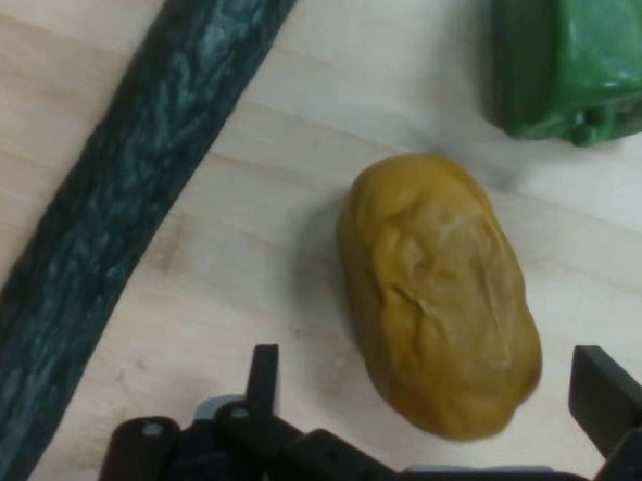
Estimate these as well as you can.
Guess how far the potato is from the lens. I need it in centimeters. 19.2 centimeters
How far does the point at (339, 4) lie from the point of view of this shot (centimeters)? 25.3 centimeters
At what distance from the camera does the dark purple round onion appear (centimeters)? I can't find the dark purple round onion in this picture.
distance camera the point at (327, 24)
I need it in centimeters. 25.1 centimeters
